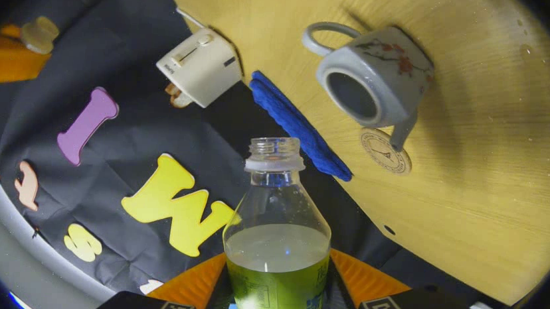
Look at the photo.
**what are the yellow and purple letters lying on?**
They're on a black cloth or sheet.

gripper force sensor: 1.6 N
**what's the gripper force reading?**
1.6 N

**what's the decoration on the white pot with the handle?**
red blossoms on dark branches

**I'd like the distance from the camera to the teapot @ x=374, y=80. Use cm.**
9.1 cm

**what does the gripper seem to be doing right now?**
holding a bottle, maybe to pour

